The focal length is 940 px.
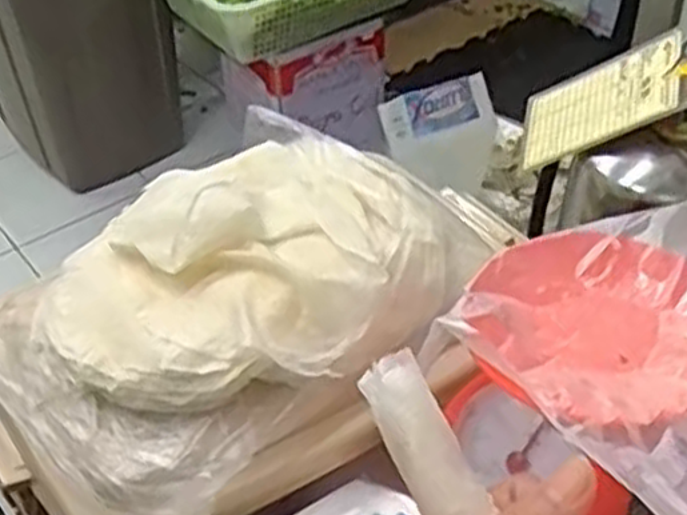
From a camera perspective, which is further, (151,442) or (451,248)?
(451,248)

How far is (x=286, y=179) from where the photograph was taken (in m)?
0.825

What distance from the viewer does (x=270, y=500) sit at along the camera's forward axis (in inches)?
28.27

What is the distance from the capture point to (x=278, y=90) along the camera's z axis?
1.702m

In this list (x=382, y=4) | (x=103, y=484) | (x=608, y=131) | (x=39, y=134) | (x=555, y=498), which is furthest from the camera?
(x=39, y=134)

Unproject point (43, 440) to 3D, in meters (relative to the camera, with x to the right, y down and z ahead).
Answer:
(-0.226, 0.138, 0.694)

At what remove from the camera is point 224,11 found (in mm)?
1531

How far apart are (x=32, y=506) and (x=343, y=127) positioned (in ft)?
3.890

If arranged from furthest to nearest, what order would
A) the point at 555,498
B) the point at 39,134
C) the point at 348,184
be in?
the point at 39,134, the point at 348,184, the point at 555,498

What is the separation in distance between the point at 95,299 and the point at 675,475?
0.438 metres

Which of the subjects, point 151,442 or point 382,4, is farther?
point 382,4

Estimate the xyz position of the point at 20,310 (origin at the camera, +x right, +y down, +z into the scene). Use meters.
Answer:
(-0.272, 0.044, 0.781)

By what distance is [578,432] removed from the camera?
1.768 ft

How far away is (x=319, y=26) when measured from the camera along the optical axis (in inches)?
63.60

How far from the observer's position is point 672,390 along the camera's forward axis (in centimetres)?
56.3

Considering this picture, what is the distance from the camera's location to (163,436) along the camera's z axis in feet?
2.248

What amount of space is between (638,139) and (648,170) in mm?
37

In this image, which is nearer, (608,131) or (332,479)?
(332,479)

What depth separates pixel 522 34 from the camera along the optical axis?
2386 millimetres

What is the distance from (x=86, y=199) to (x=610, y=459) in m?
1.650

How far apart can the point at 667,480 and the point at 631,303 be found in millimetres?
150

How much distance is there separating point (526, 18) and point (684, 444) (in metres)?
1.992

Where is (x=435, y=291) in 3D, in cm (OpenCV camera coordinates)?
(7.6, 2.8, 77.7)
